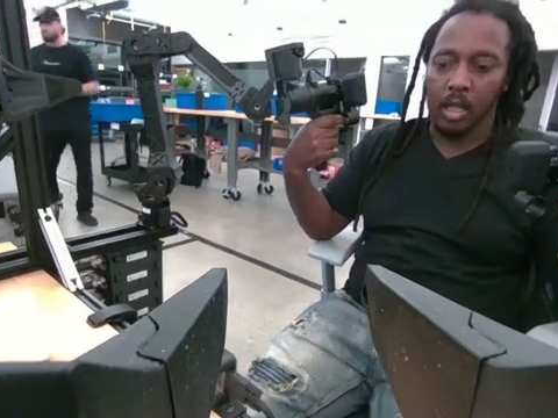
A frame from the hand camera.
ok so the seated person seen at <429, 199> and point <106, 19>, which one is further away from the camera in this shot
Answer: Point <106, 19> sits farther back.
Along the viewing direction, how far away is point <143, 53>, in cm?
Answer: It's roughly 71.1 cm from the lens.
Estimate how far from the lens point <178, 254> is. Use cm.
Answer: 280.4 cm, roughly.
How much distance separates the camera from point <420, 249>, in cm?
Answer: Roughly 79.3 cm from the viewpoint.
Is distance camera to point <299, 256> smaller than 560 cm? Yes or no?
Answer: Yes
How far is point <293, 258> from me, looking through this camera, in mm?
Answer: Somewhere near 2848 mm.
